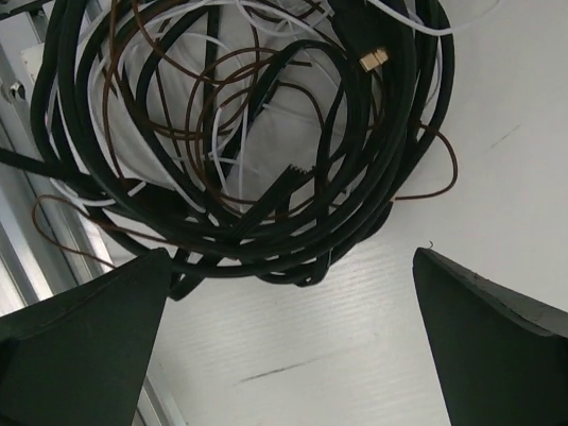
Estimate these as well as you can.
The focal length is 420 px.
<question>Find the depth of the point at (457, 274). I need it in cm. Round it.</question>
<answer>11 cm</answer>
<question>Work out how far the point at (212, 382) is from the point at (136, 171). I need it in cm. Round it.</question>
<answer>13 cm</answer>
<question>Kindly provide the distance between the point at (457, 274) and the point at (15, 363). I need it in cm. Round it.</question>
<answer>10 cm</answer>
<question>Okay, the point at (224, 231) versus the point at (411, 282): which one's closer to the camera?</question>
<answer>The point at (224, 231)</answer>
